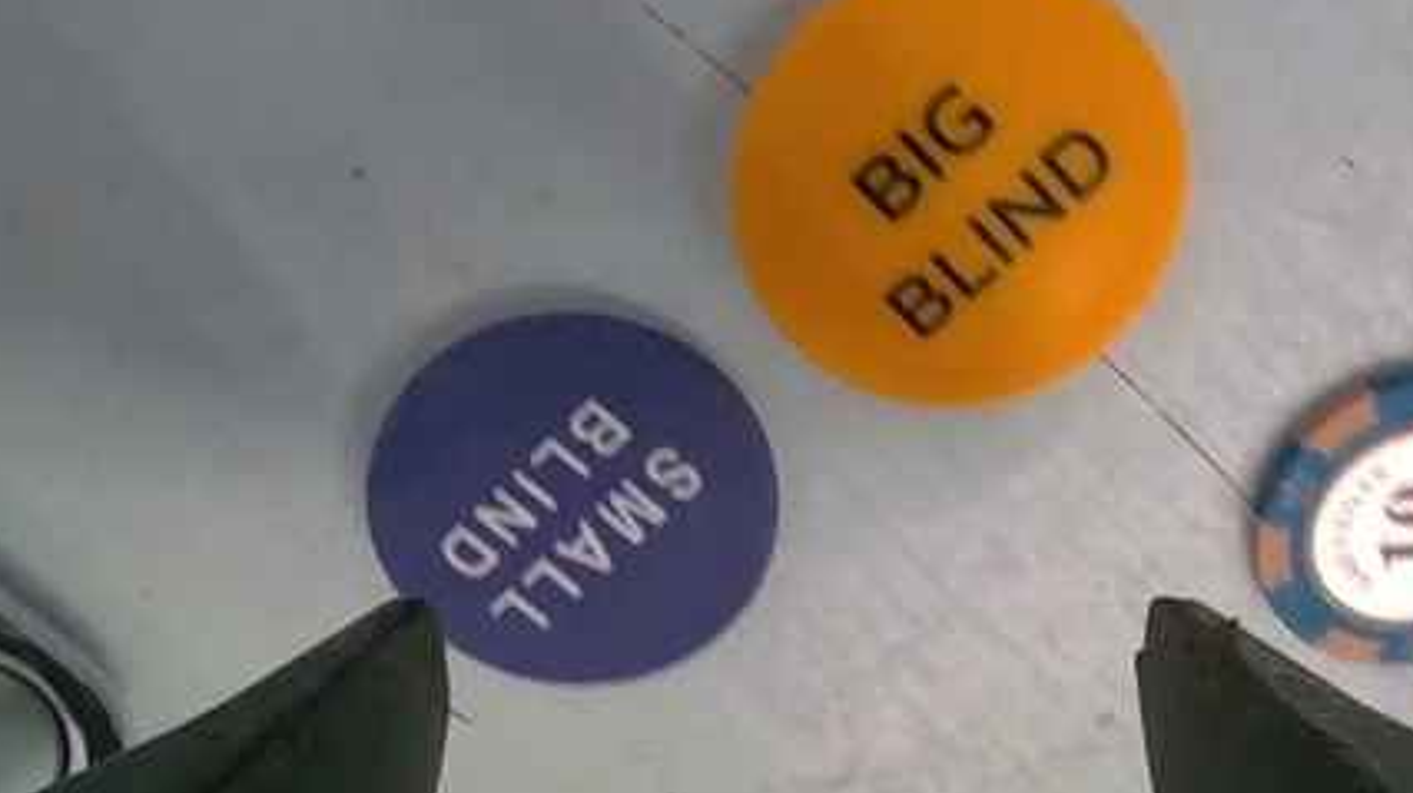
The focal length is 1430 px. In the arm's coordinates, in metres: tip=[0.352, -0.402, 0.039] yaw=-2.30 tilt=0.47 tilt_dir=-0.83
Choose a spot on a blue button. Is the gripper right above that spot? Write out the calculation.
Blue button: at (575, 466)
Spot straight below the gripper: (779, 526)
Gap right in the picture ≈ -0.024 m
Gap up in the picture ≈ 0.008 m
Picture right, in the arm's axes = (cos(yaw), sin(yaw)) = (cos(-2.30), sin(-2.30)) = (-0.666, -0.746)
Picture up, in the arm's axes = (-sin(yaw), cos(yaw)) = (0.746, -0.666)
Move = gap right * picture right + gap up * picture up = -0.024 * (-0.666, -0.746) + 0.008 * (0.746, -0.666) = (0.022, 0.013) m
Target = tip + move = (0.352, -0.402) + (0.022, 0.013) = (0.374, -0.389) m
Length of the move = sqrt(0.022^2 + 0.013^2) = 0.026 m
Lined up (within 0.02 m)? 0.026 >= 0.02, so no
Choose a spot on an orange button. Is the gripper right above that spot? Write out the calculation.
Orange button: at (956, 184)
Spot straight below the gripper: (779, 526)
Gap right in the picture ≈ 0.019 m
Gap up in the picture ≈ 0.041 m
Picture right, in the arm's axes = (cos(yaw), sin(yaw)) = (cos(-2.30), sin(-2.30)) = (-0.666, -0.746)
Picture up, in the arm's axes = (-sin(yaw), cos(yaw)) = (0.746, -0.666)
Move = gap right * picture right + gap up * picture up = 0.019 * (-0.666, -0.746) + 0.041 * (0.746, -0.666) = (0.018, -0.041) m
Target = tip + move = (0.352, -0.402) + (0.018, -0.041) = (0.370, -0.443) m
Length of the move = sqrt(0.018^2 + (-0.041)^2) = 0.045 m
Lined up (within 0.02 m)? 0.045 >= 0.02, so no
